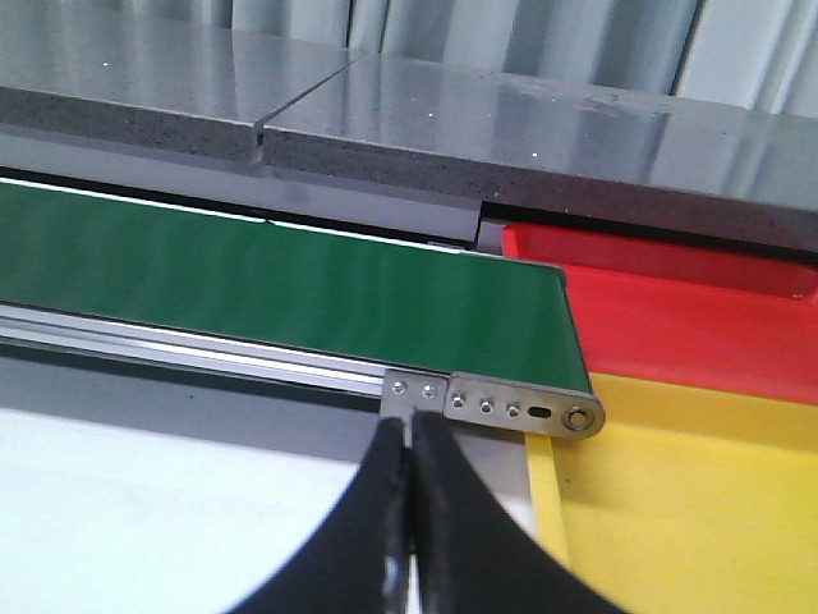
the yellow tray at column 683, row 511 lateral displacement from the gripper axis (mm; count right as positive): 149
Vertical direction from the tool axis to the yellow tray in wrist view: down
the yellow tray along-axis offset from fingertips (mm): 188
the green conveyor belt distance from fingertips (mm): 341
